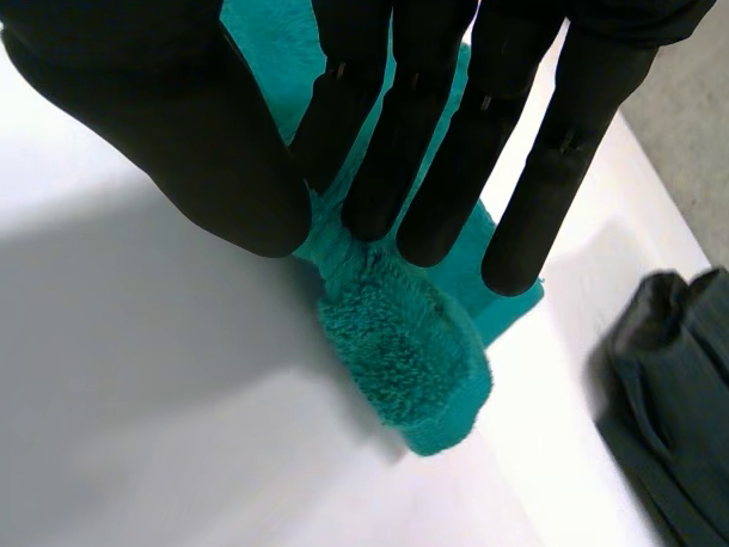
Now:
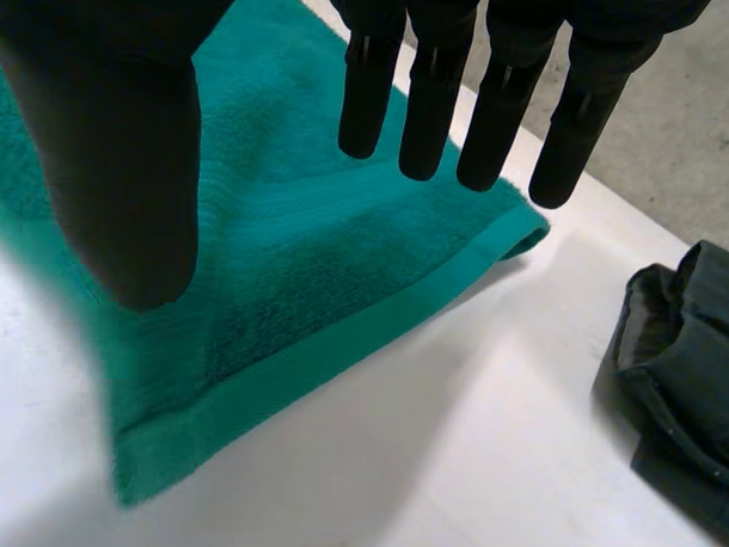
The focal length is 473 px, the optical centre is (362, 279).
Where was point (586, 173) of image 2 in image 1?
[645, 157]
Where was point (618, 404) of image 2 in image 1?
[601, 375]
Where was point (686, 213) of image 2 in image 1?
[717, 225]
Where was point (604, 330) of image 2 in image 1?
[610, 314]
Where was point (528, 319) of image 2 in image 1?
[559, 289]
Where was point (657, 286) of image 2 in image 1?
[667, 291]
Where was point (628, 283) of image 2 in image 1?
[643, 278]
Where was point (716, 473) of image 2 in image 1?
[654, 444]
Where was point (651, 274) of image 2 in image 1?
[666, 279]
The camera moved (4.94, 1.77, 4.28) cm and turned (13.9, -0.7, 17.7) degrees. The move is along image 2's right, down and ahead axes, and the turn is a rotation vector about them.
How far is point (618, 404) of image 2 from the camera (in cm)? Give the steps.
Match in image 1: (601, 375)
Lens distortion: small
With the camera's turn undone = (601, 375) rotated by (-13.9, 0.7, -17.7) degrees = (661, 415)
Parallax in x = 661 − 618 = 43 px
Pixels from centre = 661 − 362 = 299 px
Depth = (focal length × move right − pixels from centre × move ahead) ÷ parallax = (473 × 4.94 − 299 × 4.28) ÷ 43 = (2336.62 − 1279.72) ÷ 43 = 1056.9 ÷ 43 = 24.6 cm
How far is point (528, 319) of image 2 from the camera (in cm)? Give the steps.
Match in image 1: (559, 289)
Lens distortion: small
With the camera's turn undone = (559, 289) rotated by (-13.9, 0.7, -17.7) degrees = (581, 341)
Parallax in x = 581 − 528 = 53 px
Pixels from centre = 581 − 362 = 219 px
Depth = (focal length × move right − pixels from centre × move ahead) ÷ parallax = (473 × 4.94 − 219 × 4.28) ÷ 53 = (2336.62 − 937.32) ÷ 53 = 1399.3 ÷ 53 = 26.4 cm
